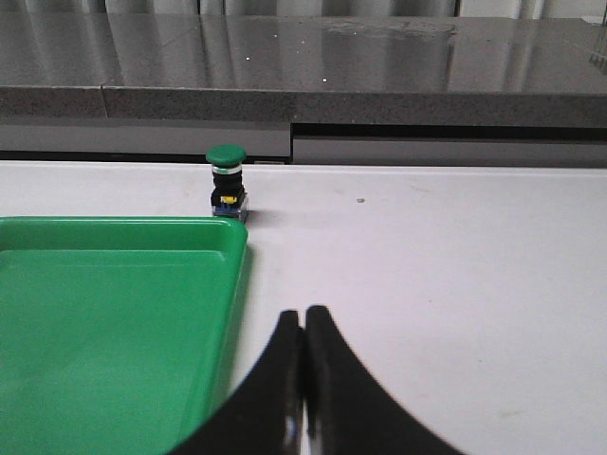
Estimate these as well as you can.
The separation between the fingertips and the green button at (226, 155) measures 34 centimetres.
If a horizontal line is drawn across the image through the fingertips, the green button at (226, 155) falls above it.
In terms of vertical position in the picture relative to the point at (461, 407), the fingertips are further up.
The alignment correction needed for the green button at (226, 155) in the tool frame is 8 centimetres left and 3 centimetres down.
